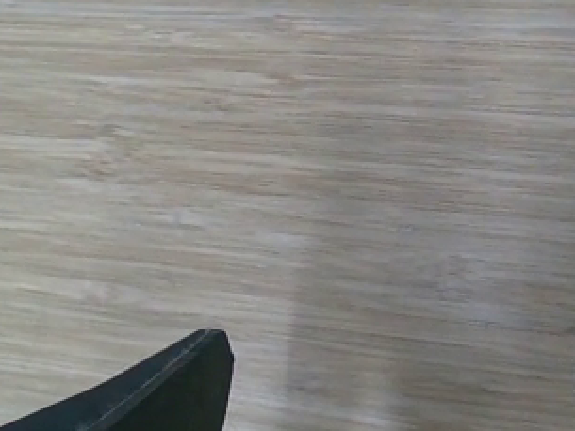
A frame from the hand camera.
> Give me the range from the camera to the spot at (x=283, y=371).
That's 194mm.
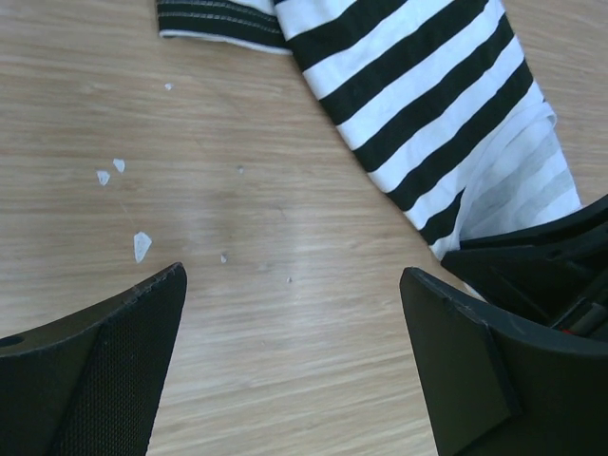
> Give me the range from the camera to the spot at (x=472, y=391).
That's 92mm.
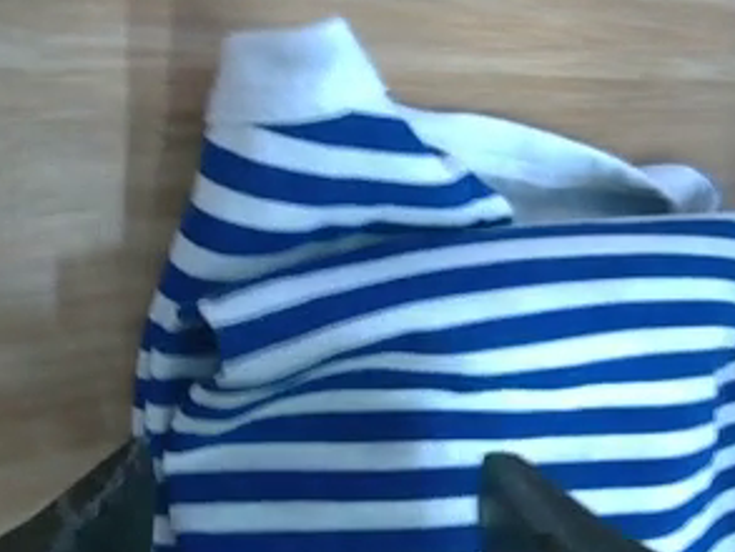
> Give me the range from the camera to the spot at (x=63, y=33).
That's 138mm.
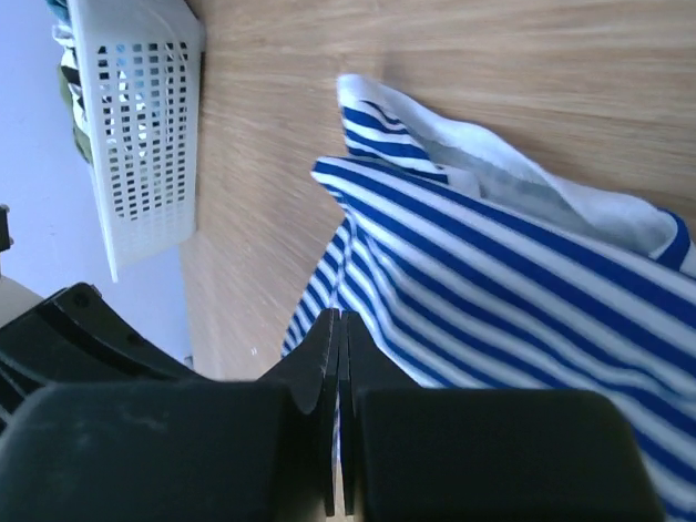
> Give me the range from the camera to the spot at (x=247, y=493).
That's 31mm.
